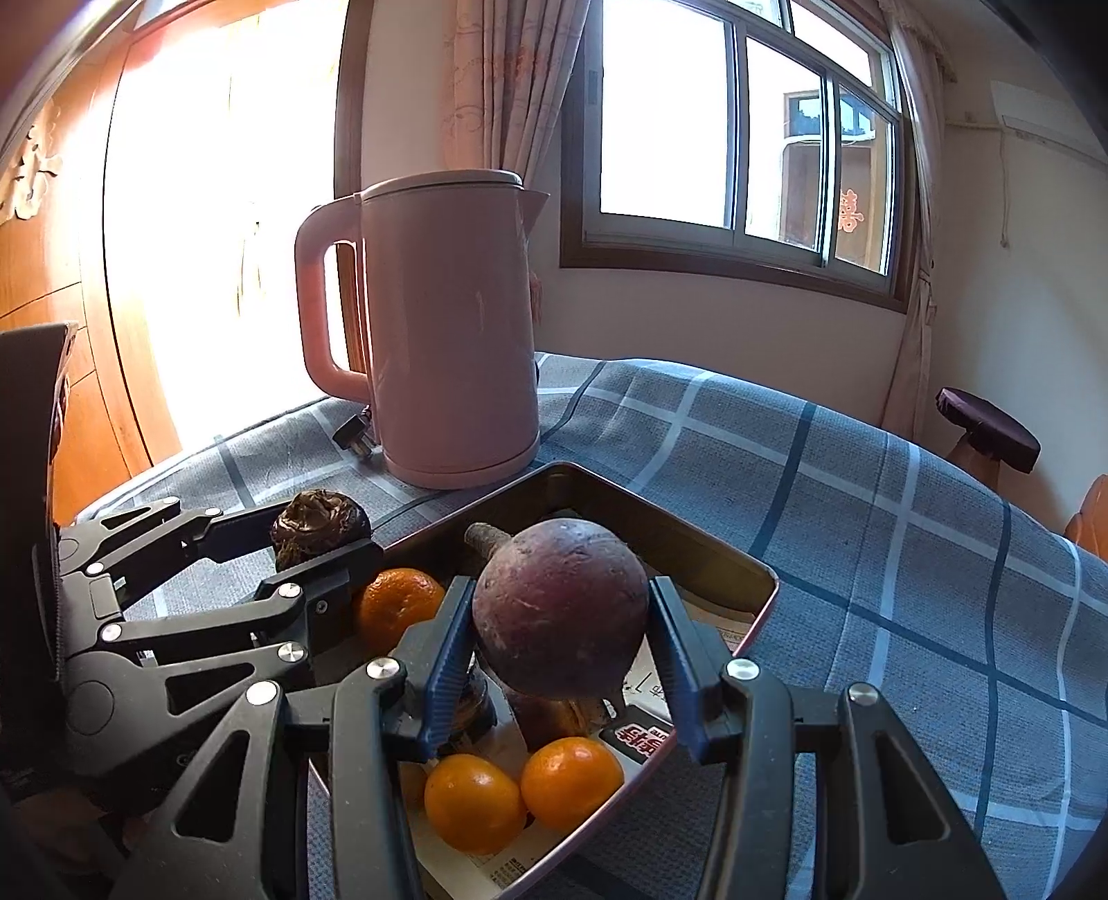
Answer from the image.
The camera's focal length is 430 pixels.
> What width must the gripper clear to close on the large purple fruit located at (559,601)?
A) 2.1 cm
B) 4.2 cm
B)
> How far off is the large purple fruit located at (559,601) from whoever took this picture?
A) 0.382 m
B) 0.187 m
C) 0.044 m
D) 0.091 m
D)
